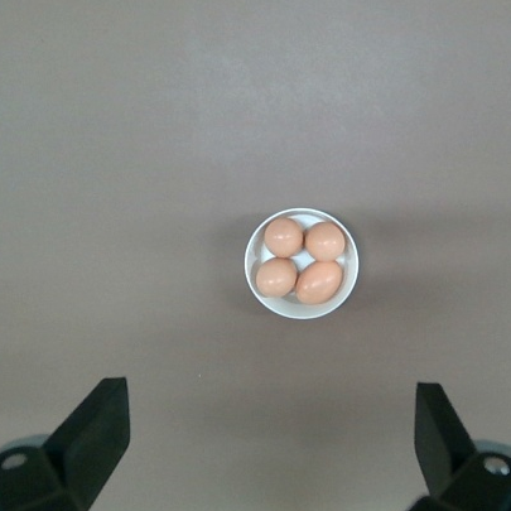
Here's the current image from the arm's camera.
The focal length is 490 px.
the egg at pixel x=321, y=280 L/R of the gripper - right
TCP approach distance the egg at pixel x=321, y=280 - 0.34 m
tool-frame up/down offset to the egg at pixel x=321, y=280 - down: 0.05 m
